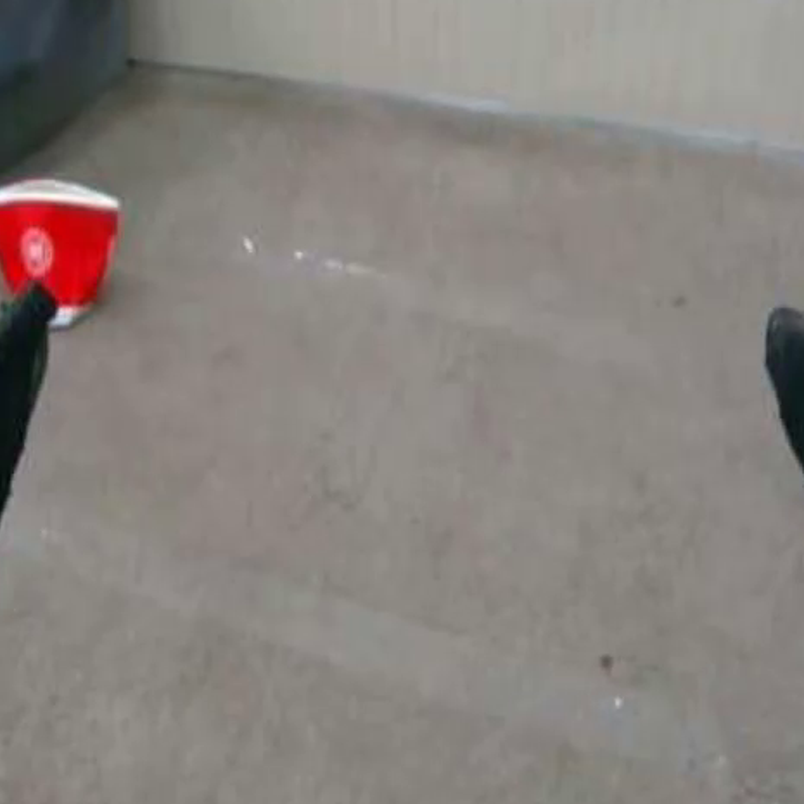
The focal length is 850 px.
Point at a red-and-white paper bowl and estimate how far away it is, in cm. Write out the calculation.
Pixel: (54, 230)
Edges: (0, 269), (117, 223)
Span in the image = √((117 - 0)² + (269 - 223)²) = 126 px
Physical span ≈ 13.0 cm
Depth = focal length × physical span / span in the image = 850 × 13.0 / 126 = 87.7 cm
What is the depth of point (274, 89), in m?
1.35
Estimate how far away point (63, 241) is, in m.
0.87
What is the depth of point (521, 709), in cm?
56.5
